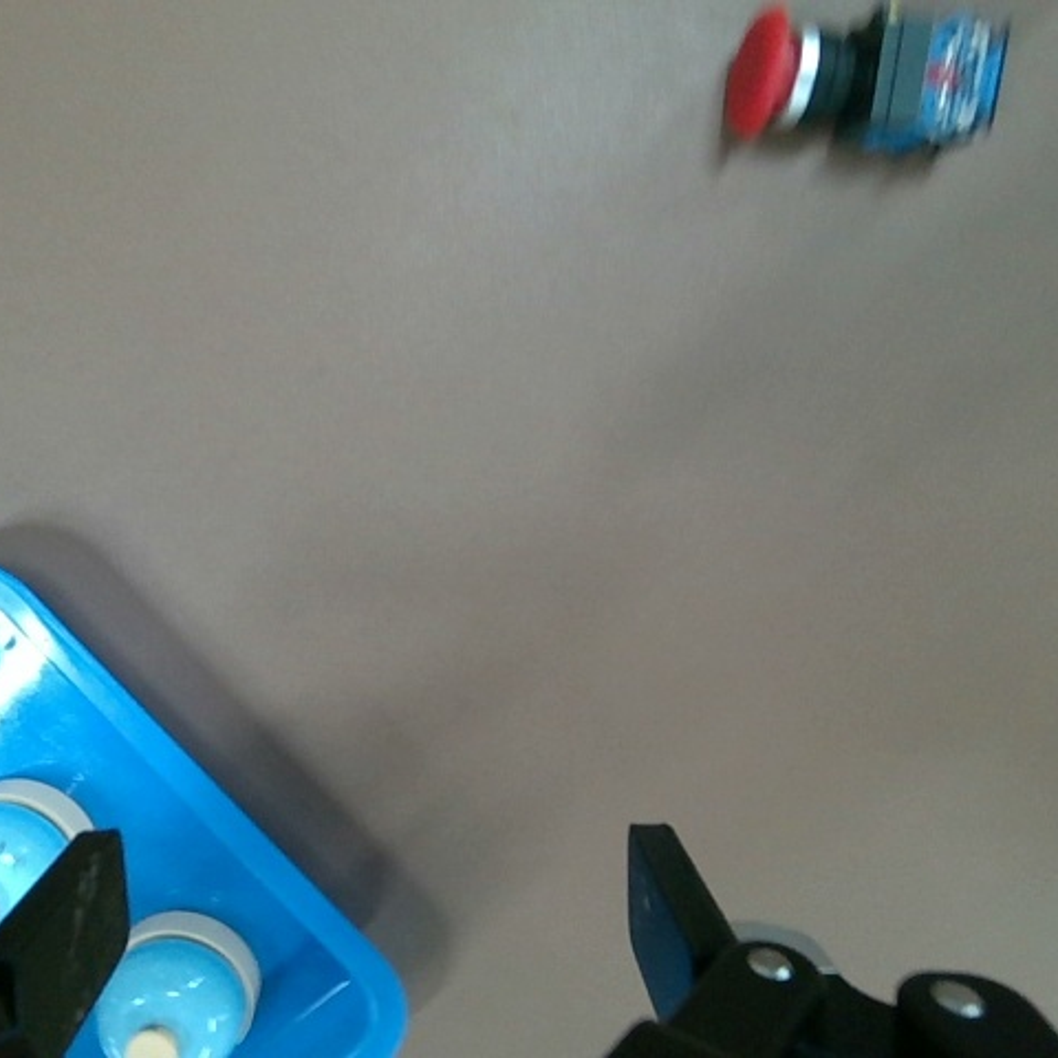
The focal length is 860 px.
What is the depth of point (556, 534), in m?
0.327
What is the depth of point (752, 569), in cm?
32.6
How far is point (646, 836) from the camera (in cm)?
14.1
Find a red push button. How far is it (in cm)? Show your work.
Location: (869, 73)
Edge pixels: (730, 66), (998, 91)
Span in pixels = sqrt((998 - 730)^2 + (91 - 66)^2) = 269 px
Actual span: about 8.3 cm
Depth = focal length * actual span / span in pixels = 860 * 8.3 / 269 = 26.5 cm
